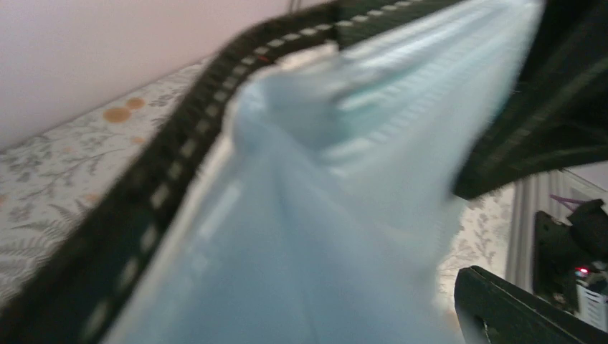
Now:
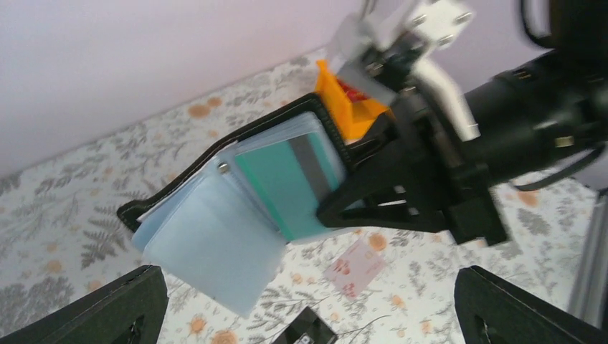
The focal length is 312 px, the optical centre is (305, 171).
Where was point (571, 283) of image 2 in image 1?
[506, 250]
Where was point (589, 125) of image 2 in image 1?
moved
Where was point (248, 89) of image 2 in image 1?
[174, 85]
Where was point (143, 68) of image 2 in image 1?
[33, 68]
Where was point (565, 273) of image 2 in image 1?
[500, 242]
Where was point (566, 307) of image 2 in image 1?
[504, 274]
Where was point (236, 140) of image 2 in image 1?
moved
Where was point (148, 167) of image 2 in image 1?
[58, 188]
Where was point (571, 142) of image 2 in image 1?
moved
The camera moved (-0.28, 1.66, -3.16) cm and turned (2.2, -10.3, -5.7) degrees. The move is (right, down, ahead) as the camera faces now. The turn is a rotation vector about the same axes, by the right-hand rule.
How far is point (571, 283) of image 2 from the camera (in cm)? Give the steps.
Same point in image 1: (506, 250)
Lens distortion: small
Corrected for the turn = (506, 250) rotated by (-2.2, 10.3, 5.7) degrees = (589, 302)
Shift in y = 302 - 283 = 19 px
Pixels from centre = 302 - 171 = 131 px
Depth = (focal length * move down - pixels from centre * move ahead) / shift = (312 * 1.66 - 131 * (-3.16)) / 19 = (517.92 - (-413.96)) / 19 = 931.88 / 19 = 49.0 cm
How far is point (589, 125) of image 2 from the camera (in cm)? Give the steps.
Same point in image 1: it moved, so can't triangulate
Estimated depth ~ 14.5 cm
